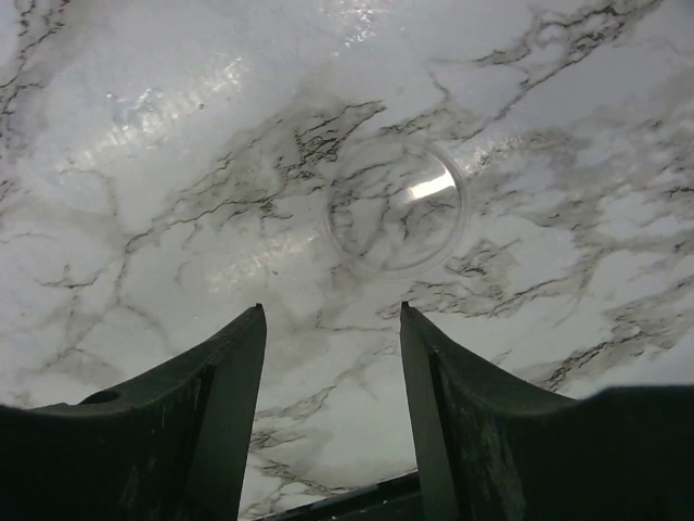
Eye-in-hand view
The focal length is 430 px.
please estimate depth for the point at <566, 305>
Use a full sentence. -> The z-distance from the camera to the point at <566, 305> is 21.5 centimetres.
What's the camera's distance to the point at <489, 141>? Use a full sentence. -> The range from the camera to the point at <489, 141> is 18.2 centimetres.
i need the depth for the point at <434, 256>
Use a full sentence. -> In this image, the depth of the point at <434, 256> is roughly 20.4 centimetres.
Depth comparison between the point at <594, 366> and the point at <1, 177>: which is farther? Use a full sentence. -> Of the point at <594, 366> and the point at <1, 177>, the one farther from the camera is the point at <594, 366>.
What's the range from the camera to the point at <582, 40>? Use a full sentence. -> In this image, the depth of the point at <582, 40> is roughly 16.6 centimetres.
